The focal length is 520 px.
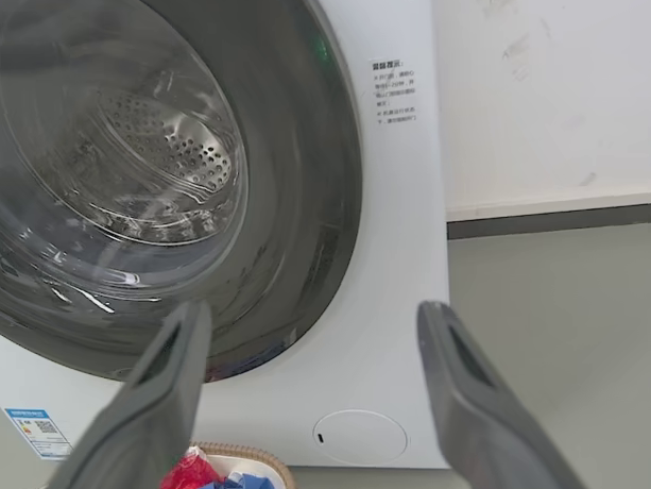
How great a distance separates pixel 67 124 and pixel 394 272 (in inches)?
13.59

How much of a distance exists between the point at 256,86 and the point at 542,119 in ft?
2.52

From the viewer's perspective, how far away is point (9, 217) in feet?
1.79

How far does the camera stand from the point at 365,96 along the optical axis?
1.352ft

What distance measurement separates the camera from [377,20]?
0.38m

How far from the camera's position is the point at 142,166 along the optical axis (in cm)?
52.5

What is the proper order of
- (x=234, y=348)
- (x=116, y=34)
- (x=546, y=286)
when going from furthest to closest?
(x=546, y=286) > (x=234, y=348) > (x=116, y=34)

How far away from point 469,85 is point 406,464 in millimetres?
674

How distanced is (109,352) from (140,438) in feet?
1.74

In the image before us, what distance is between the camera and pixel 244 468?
0.57 m

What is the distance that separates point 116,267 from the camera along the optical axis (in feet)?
1.89

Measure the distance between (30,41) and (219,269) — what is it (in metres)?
0.25

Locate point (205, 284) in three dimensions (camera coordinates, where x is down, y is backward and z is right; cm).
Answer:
(4.0, -51.8, -12.1)

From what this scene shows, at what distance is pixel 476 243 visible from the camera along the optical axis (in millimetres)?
1122

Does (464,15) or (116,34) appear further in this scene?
(464,15)

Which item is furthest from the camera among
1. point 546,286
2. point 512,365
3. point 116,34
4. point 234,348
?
point 546,286

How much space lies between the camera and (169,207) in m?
0.54

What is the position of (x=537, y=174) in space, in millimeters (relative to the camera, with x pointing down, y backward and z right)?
(-135, -1053, 413)

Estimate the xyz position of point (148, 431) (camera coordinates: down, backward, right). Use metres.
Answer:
(0.030, -0.080, -0.028)

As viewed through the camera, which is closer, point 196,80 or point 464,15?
point 196,80

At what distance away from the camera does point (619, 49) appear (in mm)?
927

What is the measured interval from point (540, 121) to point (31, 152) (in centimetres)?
85.1

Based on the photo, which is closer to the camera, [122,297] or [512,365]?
[122,297]
